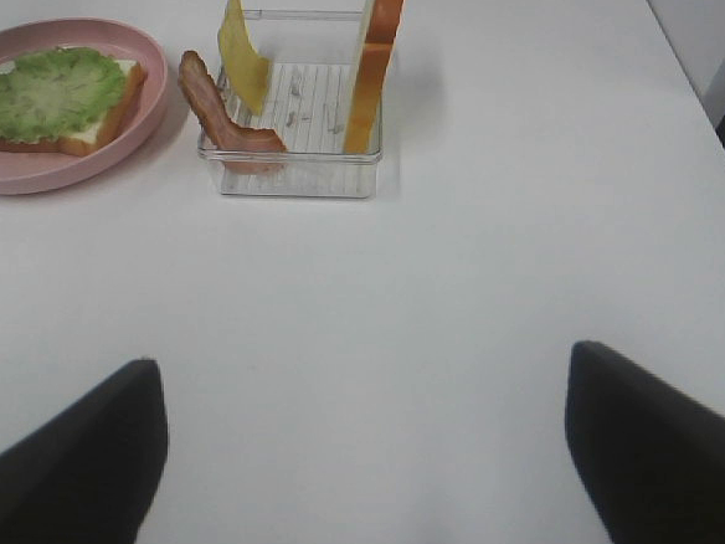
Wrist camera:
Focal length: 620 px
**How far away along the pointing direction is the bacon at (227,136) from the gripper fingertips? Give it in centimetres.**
Around 35.4 cm forward.

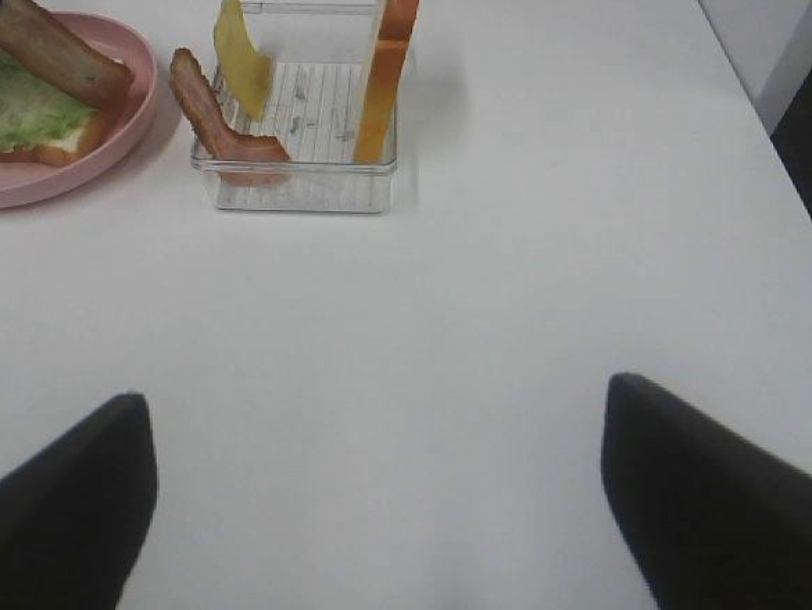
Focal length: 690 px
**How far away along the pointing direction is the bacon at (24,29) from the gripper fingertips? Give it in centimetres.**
Around 38.2 cm forward.

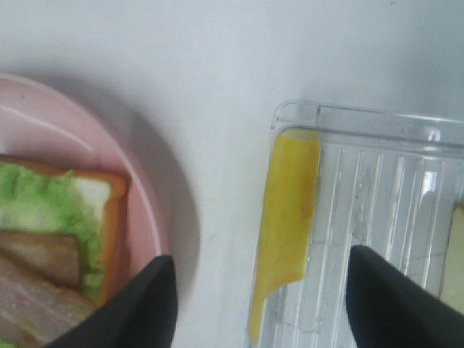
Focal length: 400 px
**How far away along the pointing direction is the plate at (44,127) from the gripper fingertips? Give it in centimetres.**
Around 13.1 cm forward.

